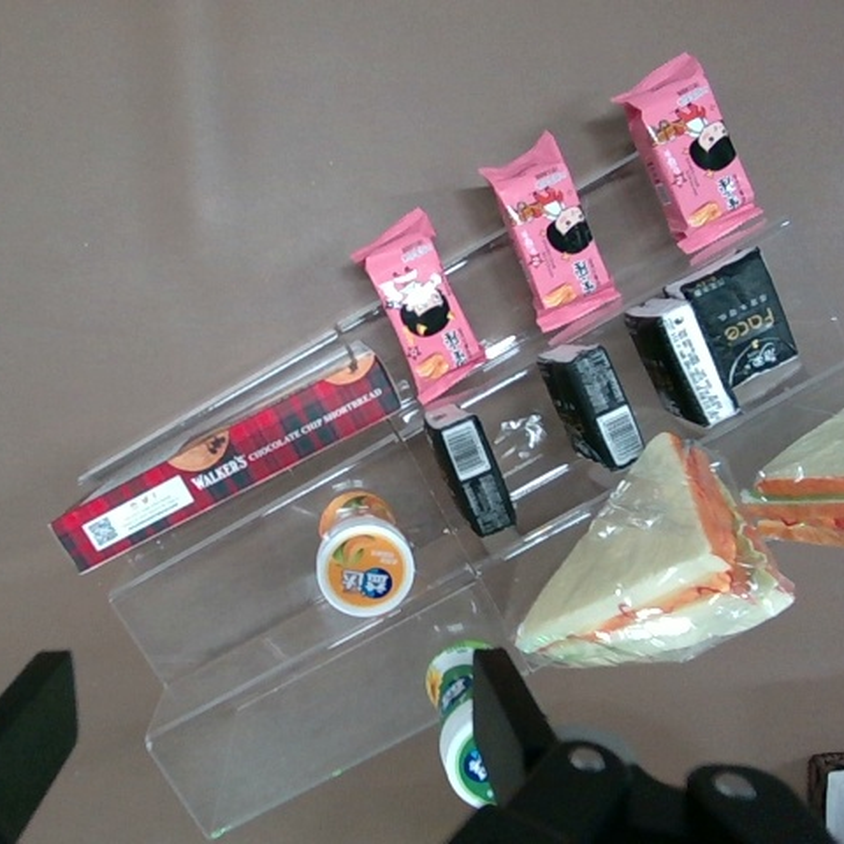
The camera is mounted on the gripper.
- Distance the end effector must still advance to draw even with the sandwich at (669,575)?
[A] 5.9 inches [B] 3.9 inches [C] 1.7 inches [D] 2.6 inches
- A
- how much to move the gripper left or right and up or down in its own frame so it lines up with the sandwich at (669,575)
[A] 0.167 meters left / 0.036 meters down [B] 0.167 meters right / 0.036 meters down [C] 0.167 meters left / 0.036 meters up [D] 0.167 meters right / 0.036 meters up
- B
